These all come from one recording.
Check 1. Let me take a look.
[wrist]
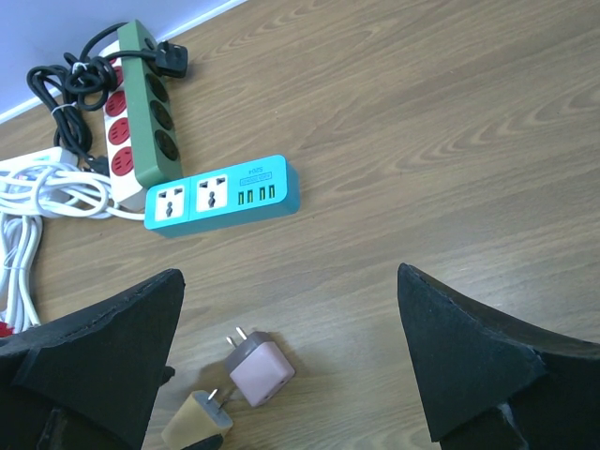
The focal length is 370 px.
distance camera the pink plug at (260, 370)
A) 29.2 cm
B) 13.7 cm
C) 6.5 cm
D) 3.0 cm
A
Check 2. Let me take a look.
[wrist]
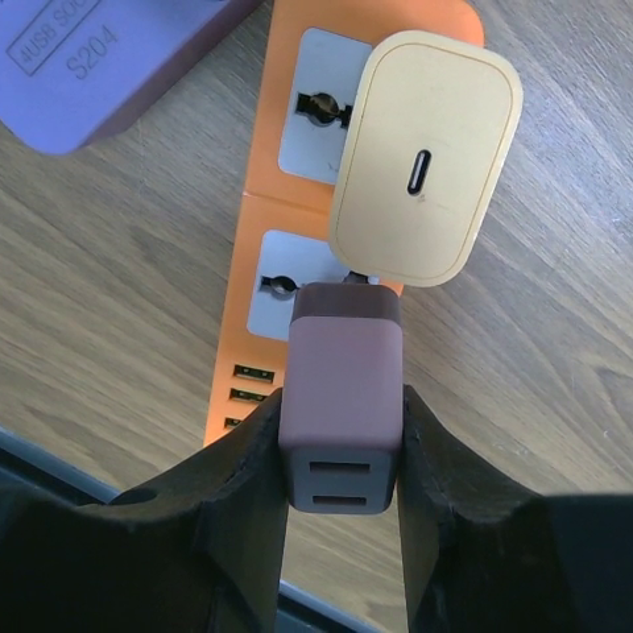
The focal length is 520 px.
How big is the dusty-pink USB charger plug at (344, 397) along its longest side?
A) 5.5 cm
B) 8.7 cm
A
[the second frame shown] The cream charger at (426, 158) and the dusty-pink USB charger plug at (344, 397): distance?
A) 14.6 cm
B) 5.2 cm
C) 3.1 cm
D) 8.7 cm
B
